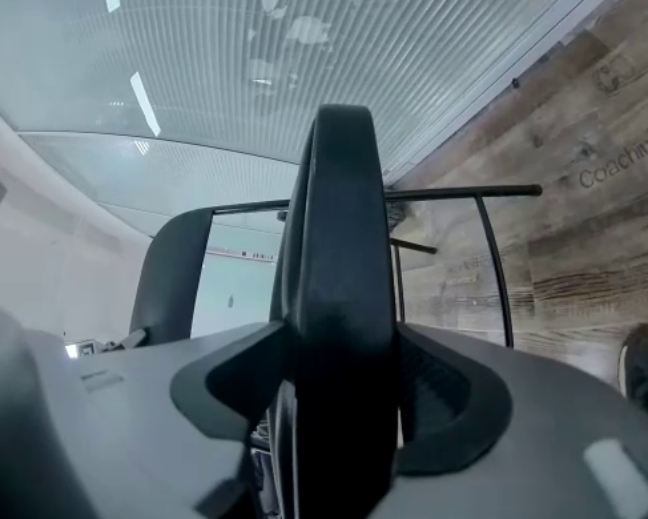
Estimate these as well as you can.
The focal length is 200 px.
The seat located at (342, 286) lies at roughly 104 millimeters from the camera.
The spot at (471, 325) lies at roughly 481 millimeters from the camera.
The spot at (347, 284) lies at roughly 104 millimeters from the camera.
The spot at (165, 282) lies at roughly 412 millimeters from the camera.
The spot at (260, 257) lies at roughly 4063 millimeters from the camera.
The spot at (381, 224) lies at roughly 106 millimeters from the camera.
